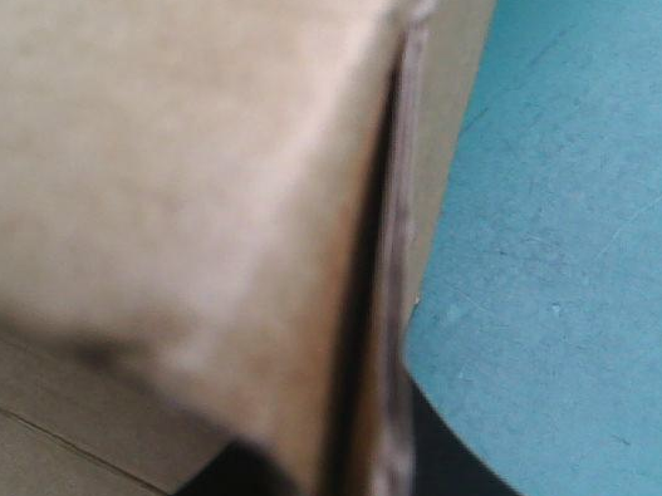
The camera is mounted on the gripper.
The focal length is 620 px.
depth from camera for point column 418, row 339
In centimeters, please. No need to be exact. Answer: 23 centimeters
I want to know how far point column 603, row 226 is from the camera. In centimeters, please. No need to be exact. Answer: 24 centimeters
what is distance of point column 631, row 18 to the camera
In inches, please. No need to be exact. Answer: 11 inches
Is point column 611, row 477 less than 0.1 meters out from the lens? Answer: no
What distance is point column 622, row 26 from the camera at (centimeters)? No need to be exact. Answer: 27 centimeters
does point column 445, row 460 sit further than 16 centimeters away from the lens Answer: no
